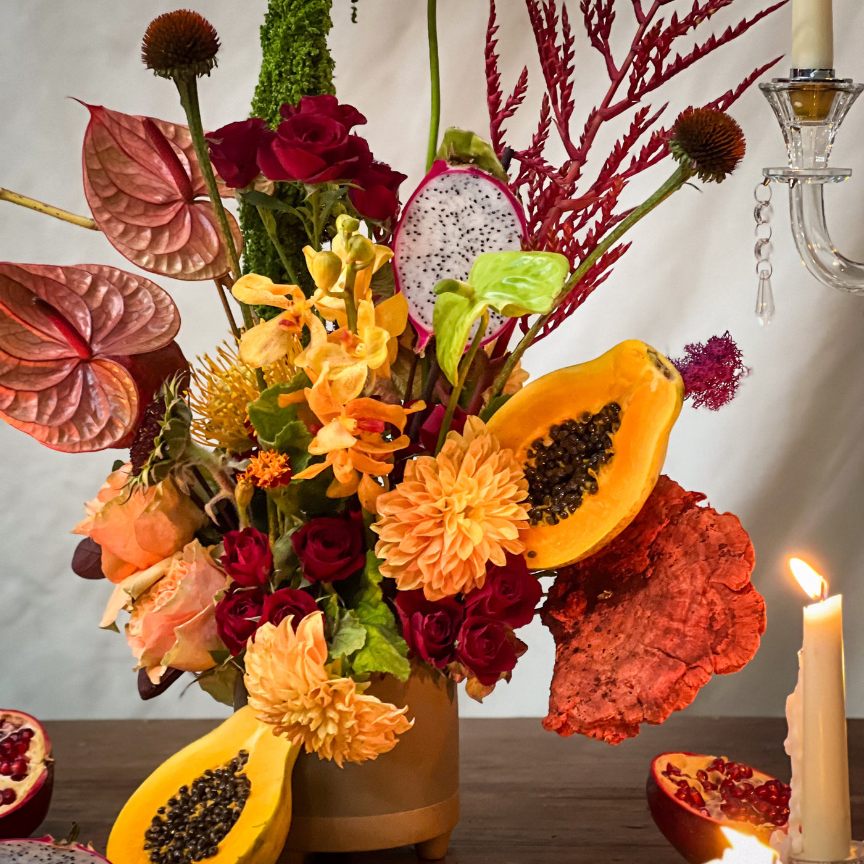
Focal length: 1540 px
Width of the green flower stem located at 208,175 please. In millimetres, please. Leave out the unit.
Answer: 6
gripper aperture needed for the dragon fruit slice located at 452,236, in millimetres? Leave out the unit.
Answer: 72
To pick up the dried red mushroom slice located at 650,619, how wide is it across, in millimetres? Leave out the unit.
Answer: 114
